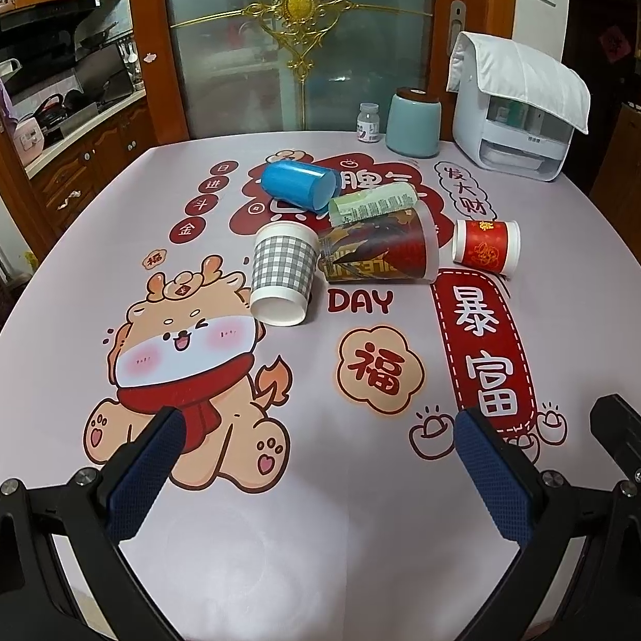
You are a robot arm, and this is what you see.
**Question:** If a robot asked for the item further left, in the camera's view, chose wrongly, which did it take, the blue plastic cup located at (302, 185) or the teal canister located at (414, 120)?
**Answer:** the teal canister

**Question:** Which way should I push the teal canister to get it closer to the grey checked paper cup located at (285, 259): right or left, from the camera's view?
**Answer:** left

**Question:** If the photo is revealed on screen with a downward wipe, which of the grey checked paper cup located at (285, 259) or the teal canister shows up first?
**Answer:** the teal canister

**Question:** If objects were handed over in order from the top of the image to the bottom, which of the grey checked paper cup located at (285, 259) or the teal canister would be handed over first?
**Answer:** the teal canister

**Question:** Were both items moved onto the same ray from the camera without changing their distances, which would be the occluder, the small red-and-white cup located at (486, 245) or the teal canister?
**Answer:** the small red-and-white cup

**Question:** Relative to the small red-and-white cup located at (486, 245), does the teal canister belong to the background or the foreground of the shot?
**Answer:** the background

